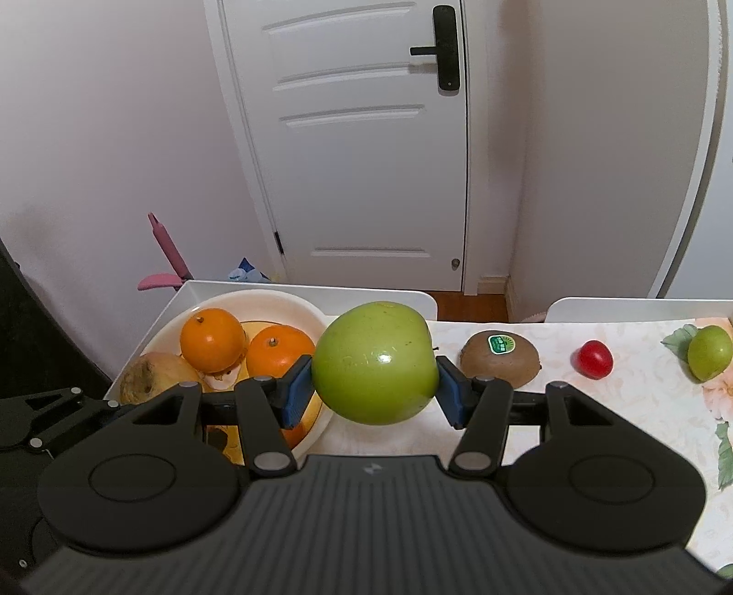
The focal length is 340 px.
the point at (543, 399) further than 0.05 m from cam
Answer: Yes.
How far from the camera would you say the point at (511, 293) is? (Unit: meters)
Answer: 1.229 m.
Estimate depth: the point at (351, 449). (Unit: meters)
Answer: 0.223 m.
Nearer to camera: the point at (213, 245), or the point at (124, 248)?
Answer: The point at (124, 248).
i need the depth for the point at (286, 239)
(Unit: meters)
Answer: 1.358 m.
